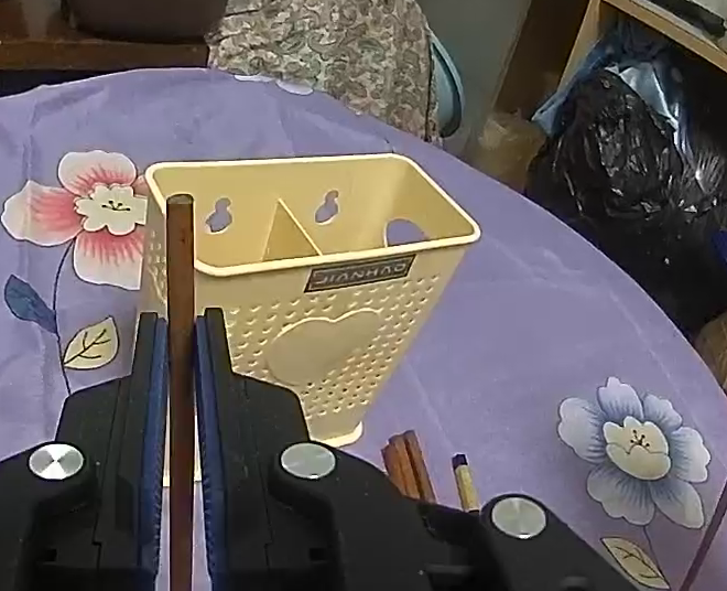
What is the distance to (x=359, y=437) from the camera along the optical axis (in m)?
0.401

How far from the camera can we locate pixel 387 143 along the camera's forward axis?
0.682 meters

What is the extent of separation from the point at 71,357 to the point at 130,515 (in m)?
0.328

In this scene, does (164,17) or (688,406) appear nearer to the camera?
(688,406)

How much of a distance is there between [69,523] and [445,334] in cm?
43.9

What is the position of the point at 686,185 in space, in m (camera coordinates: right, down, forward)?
(0.441, -0.120, 0.828)

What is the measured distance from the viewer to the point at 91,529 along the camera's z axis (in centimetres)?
6.9

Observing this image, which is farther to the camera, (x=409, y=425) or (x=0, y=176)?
(x=0, y=176)

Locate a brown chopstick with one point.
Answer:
(177,468)

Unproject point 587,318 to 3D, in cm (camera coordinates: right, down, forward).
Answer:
(19.6, 2.6, 56.9)

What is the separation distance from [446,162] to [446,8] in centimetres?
83.6

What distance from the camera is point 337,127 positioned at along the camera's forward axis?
67.4 cm

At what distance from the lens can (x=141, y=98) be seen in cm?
58.6

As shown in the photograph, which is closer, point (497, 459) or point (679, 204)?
point (497, 459)

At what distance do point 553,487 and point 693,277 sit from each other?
55.7 centimetres

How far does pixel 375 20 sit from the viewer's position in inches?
36.47

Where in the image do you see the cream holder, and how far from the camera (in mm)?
(307,269), 260 mm

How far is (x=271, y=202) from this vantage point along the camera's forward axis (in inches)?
12.58

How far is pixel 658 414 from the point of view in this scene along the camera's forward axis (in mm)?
503
